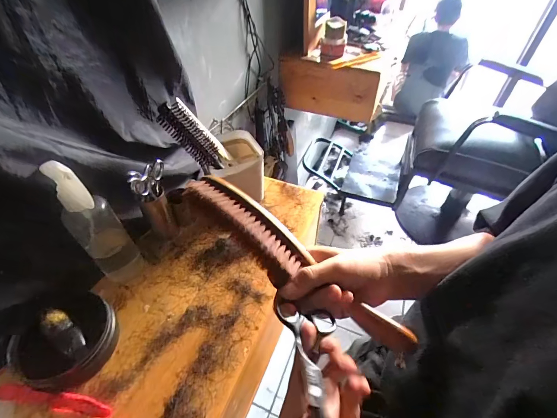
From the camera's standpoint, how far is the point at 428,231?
1581 millimetres

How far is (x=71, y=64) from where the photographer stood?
0.322 m

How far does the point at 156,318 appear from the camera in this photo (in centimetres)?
38.2

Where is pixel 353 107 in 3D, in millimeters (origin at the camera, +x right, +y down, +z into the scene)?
(255, -347, 1010)

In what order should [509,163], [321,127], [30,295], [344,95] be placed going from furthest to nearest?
[321,127], [509,163], [344,95], [30,295]

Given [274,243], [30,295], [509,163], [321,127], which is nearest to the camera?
[274,243]

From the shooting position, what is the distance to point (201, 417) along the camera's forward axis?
311 millimetres

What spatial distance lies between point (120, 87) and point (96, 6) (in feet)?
0.284

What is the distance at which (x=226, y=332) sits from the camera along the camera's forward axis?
0.371m

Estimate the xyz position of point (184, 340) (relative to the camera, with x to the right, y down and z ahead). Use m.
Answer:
(-0.116, 0.161, 0.363)

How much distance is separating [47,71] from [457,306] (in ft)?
1.533

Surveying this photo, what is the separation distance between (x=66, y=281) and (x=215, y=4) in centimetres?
61.8

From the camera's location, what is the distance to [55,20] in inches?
11.76

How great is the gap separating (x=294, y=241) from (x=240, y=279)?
0.157 metres

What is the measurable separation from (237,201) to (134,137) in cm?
21.7

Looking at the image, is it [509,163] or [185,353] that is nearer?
[185,353]

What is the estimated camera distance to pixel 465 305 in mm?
277

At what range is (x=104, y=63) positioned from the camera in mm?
359

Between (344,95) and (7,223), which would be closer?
(7,223)

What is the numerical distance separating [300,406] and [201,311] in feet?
0.654

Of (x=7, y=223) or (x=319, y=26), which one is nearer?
(x=7, y=223)

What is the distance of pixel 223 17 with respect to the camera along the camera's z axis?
728 mm

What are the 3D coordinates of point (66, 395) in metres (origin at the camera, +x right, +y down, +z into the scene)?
(-0.224, 0.198, 0.313)
